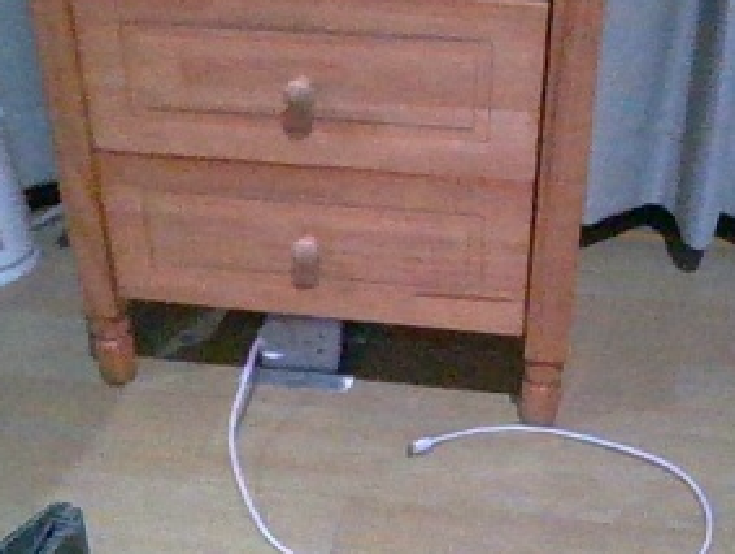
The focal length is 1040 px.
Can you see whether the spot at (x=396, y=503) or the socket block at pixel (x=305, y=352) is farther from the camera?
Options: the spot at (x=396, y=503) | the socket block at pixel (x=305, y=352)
the socket block at pixel (x=305, y=352)
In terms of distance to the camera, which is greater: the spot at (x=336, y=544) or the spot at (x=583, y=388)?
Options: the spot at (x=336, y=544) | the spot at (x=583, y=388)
the spot at (x=583, y=388)
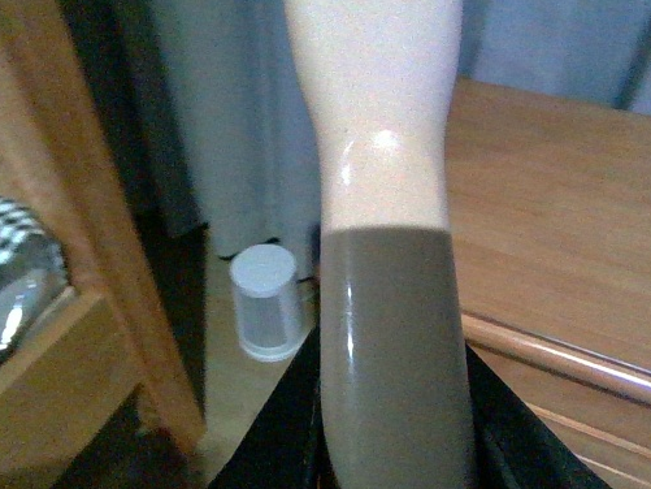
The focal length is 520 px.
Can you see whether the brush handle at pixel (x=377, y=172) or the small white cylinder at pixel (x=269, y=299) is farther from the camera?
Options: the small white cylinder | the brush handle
the small white cylinder
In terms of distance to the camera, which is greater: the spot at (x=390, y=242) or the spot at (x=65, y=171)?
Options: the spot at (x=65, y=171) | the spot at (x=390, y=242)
the spot at (x=65, y=171)
